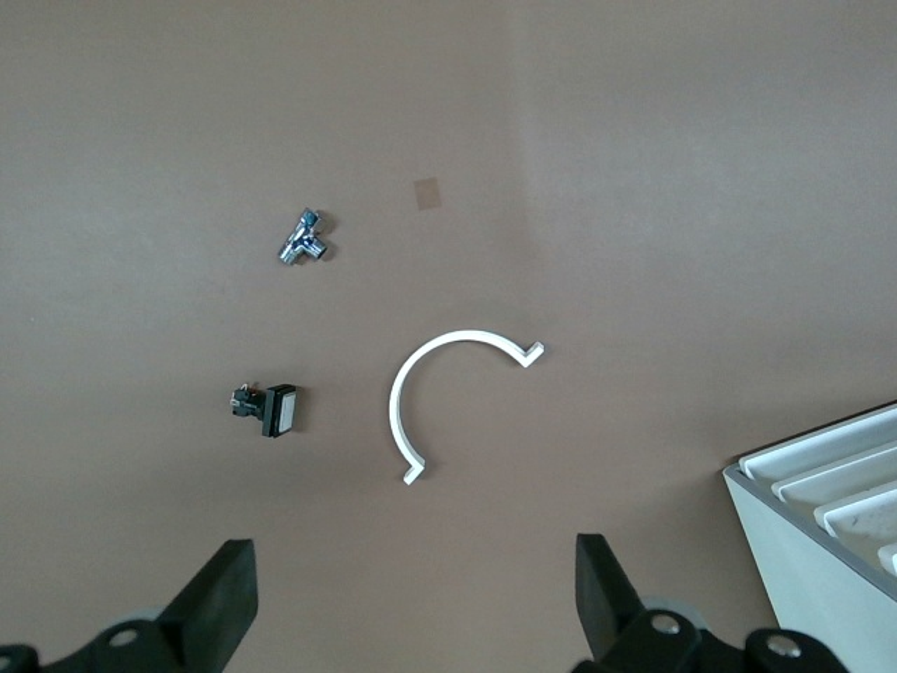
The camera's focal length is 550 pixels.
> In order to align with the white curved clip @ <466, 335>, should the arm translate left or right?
Right
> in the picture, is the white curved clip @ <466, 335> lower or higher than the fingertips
Higher
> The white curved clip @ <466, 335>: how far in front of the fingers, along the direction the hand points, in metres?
0.394 metres
